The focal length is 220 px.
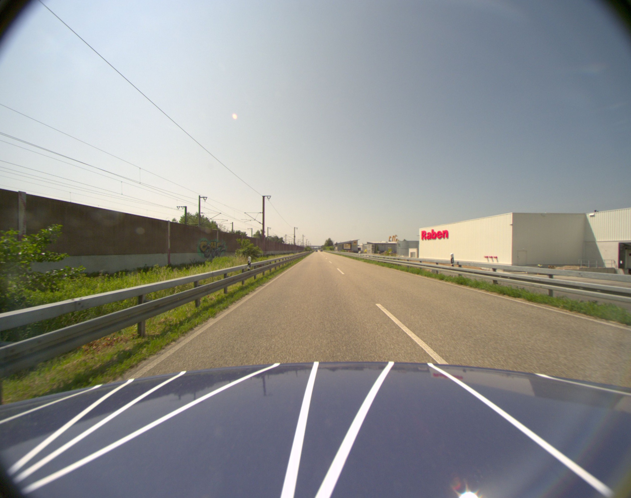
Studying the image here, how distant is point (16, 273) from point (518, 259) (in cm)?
4419

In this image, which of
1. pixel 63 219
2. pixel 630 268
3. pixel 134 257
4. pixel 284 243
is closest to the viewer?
pixel 63 219

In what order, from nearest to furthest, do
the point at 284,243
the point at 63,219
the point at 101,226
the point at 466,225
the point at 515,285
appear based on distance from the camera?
the point at 515,285, the point at 63,219, the point at 101,226, the point at 466,225, the point at 284,243

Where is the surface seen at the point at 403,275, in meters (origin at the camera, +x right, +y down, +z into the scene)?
(5.40, 1.47, 13.84)

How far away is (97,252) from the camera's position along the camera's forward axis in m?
10.3

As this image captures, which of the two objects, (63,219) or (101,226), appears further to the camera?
(101,226)

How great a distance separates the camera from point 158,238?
14174 millimetres

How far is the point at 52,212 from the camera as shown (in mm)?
8520

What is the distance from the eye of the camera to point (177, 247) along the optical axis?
16098mm

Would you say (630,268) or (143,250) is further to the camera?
(630,268)

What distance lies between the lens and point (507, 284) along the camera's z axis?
736 centimetres

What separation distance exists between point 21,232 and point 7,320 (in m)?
4.81

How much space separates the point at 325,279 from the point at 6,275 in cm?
1060

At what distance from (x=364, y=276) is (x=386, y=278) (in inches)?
51.5

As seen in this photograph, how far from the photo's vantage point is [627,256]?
28.1m

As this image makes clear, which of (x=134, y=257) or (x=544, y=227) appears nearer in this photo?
(x=134, y=257)

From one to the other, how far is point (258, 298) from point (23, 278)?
17.8 ft

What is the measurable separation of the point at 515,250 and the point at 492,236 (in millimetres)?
3962

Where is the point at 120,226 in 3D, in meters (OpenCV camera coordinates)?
(-10.14, -1.28, 11.44)

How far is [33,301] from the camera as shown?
564cm

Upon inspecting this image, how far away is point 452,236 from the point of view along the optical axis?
44.4 metres

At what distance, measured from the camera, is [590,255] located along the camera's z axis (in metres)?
31.4

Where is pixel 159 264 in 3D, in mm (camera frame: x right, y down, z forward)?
(-10123, 812, 14263)
